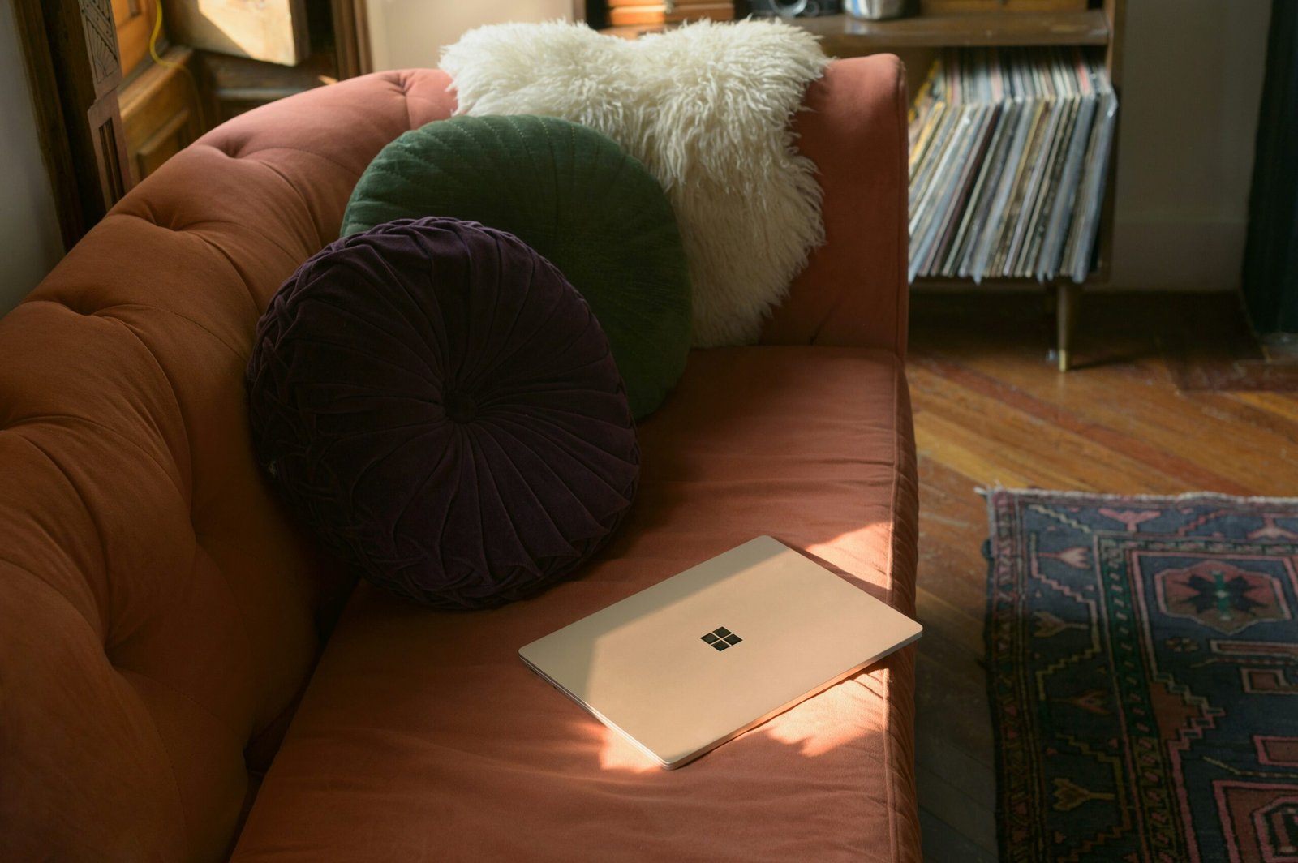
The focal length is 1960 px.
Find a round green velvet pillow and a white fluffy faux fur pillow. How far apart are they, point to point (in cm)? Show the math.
Round green velvet pillow: at (556, 222), depth ≈ 217.7 cm
White fluffy faux fur pillow: at (681, 138), depth ≈ 229.2 cm
Gap in the image plane ≈ 17.9 cm
Depth gap = 229.2 − 217.7 = 11.5 cm
Total distance = √(gap in the image plane² + depth gap²) = √(17.9² + 11.5²) = 21.3 cm
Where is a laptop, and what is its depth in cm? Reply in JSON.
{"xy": [717, 649], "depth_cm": 188.8}
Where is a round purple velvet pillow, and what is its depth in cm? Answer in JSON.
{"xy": [443, 413], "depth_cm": 193.5}
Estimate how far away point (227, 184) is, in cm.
209.0
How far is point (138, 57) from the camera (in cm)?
257.4
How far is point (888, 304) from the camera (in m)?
2.43
